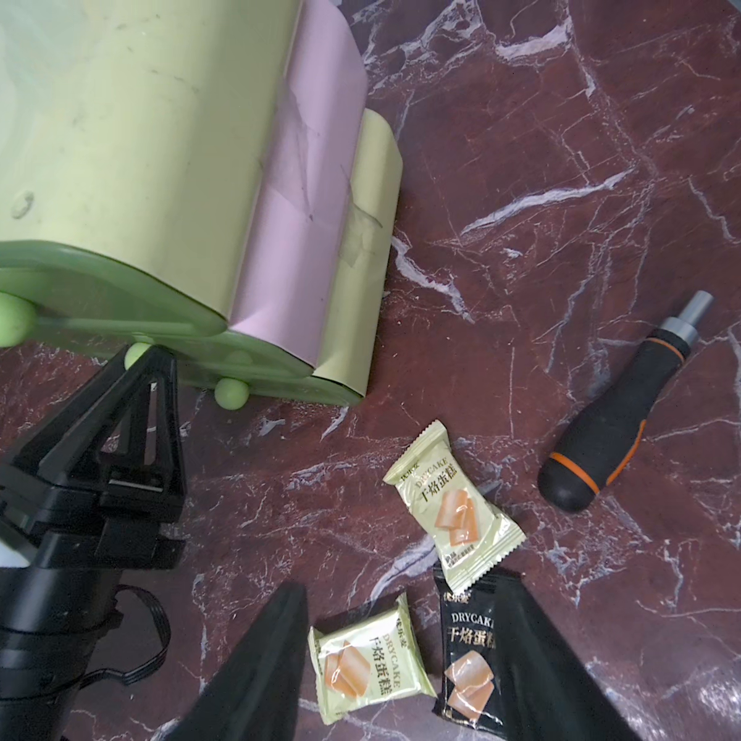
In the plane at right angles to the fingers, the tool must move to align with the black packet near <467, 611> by 4.1 cm to the right and 14.9 cm down.
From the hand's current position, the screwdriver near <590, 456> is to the right.
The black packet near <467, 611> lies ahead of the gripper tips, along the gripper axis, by 10.1 cm.
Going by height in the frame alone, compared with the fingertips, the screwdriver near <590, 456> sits higher.
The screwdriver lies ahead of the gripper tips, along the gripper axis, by 12.8 cm.
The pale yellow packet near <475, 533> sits 25.7 cm from the camera.
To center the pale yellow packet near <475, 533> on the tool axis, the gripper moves 4.7 cm to the right and 11.4 cm down.
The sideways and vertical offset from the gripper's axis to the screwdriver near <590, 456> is 10.8 cm to the right and 6.1 cm down.
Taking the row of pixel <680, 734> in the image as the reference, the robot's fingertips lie above it.
